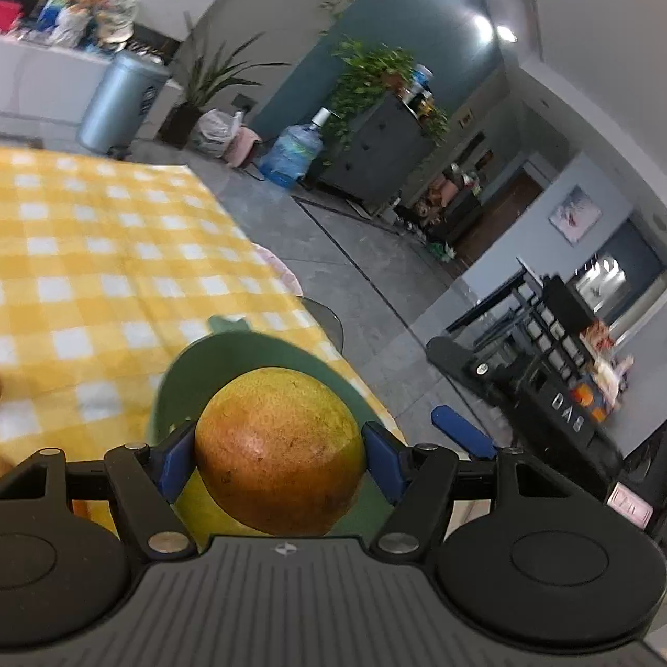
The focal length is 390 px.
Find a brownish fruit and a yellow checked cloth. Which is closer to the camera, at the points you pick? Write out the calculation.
Brownish fruit: pixel (278, 443), depth: about 11.3 cm
Yellow checked cloth: pixel (69, 273), depth: about 30.5 cm
Depths: 11.3 < 30.5
Closer: brownish fruit
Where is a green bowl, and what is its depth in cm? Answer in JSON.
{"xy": [232, 351], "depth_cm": 26.5}
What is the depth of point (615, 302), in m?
3.24
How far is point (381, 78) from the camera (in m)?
2.19
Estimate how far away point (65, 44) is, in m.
1.07
